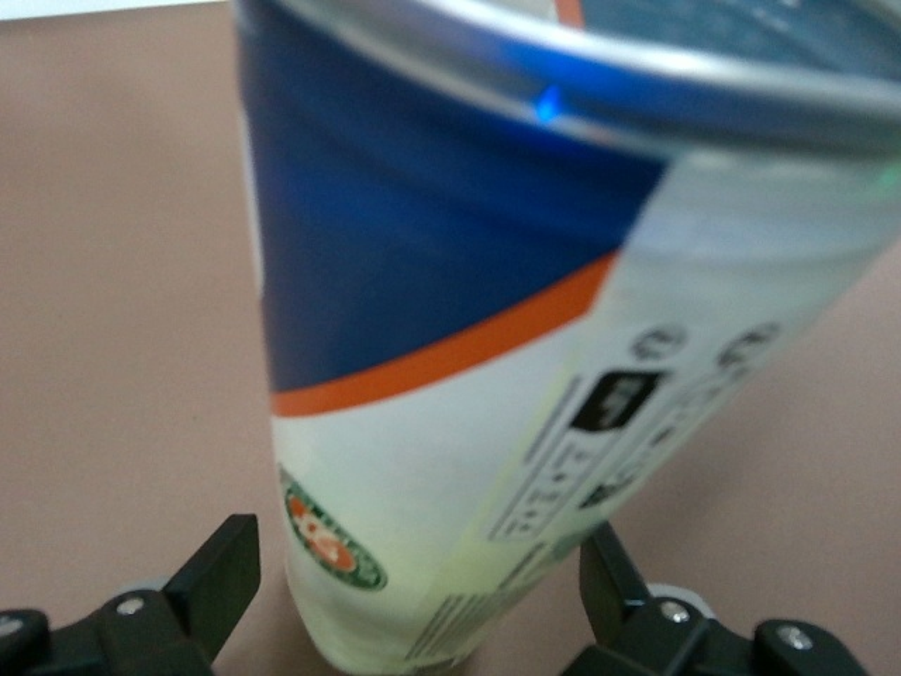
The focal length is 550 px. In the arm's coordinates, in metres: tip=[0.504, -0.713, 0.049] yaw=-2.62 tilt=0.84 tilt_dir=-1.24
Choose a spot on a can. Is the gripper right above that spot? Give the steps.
Can: at (451, 354)
Going straight down, the gripper lands at: (420, 550)
Error right in the image ~ -0.011 m, after correcting for the viewing angle (in raw pixels, the point is right of the landing spot)
Error up in the image ~ -0.012 m, after correcting for the viewing angle (in raw pixels, the point is above the landing spot)
Image right, in the arm's axes = (cos(yaw), sin(yaw)) = (cos(-2.62), sin(-2.62)) = (-0.867, -0.498)
Image up, in the arm's axes = (-sin(yaw), cos(yaw)) = (0.498, -0.867)
Move = error right * image right + error up * image up = -0.011 * (-0.867, -0.498) + (-0.012) * (0.498, -0.867) = (0.004, 0.016) m
Target = tip + move = (0.504, -0.713) + (0.004, 0.016) = (0.508, -0.697) m
Length of the move = sqrt(0.004**2 + 0.016**2) = 0.016 m
Lined up (within 0.02 m)? 0.016 < 0.02, so yes
